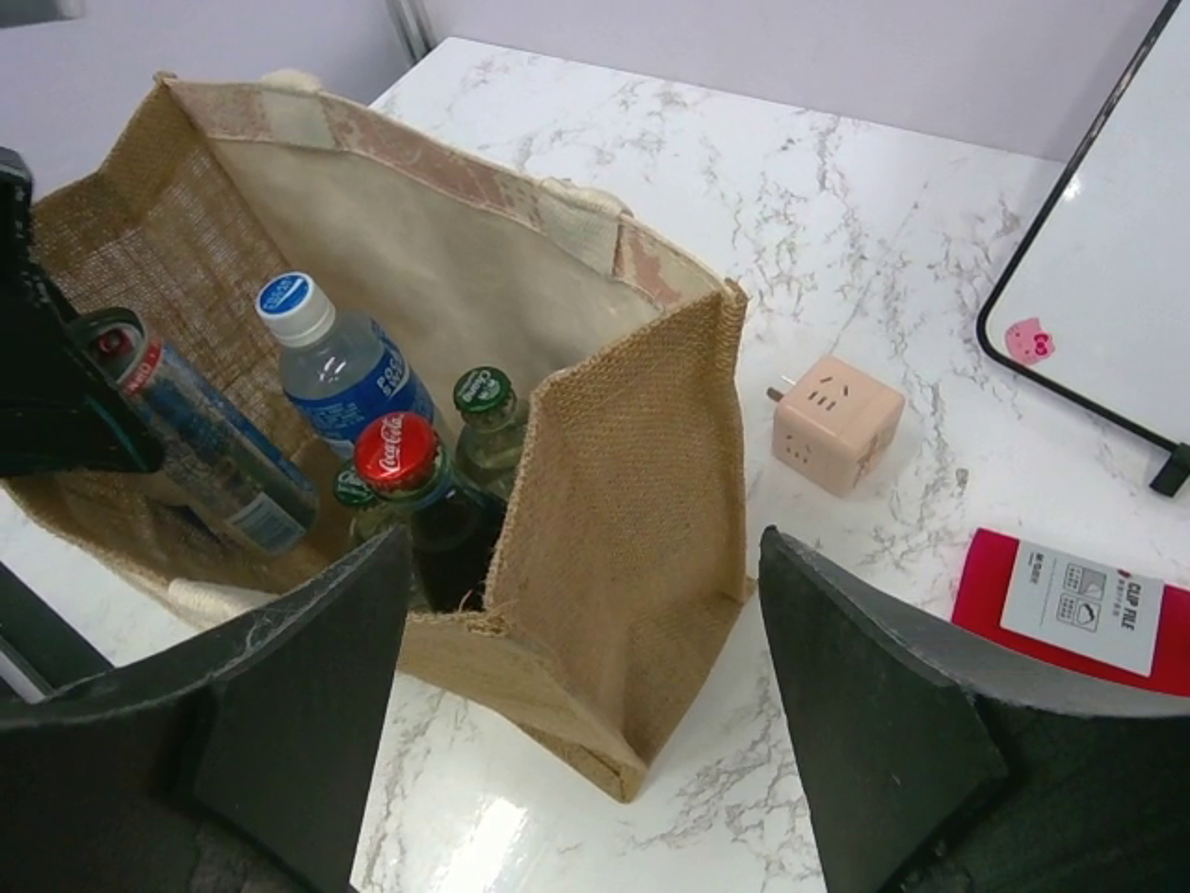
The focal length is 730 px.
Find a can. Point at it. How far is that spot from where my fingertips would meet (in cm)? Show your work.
Where the fingertips would meet: at (582, 550), depth ≈ 14.9 cm
Can: at (250, 493), depth ≈ 32.4 cm
Forward = object depth − fingertip depth = 32.4 − 14.9 = 17.5 cm
Right of the fingertips ≈ -15.1 cm
Down from the fingertips ≈ 0.0 cm
Distance = √(forward² + right² + down²) = √(17.5² + (-15.1)² + 0.0²) = 23.1 cm
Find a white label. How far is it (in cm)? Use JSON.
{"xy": [1081, 605], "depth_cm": 38.7}
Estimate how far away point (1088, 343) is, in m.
0.431
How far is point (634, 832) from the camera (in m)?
0.378
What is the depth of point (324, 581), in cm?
11.6
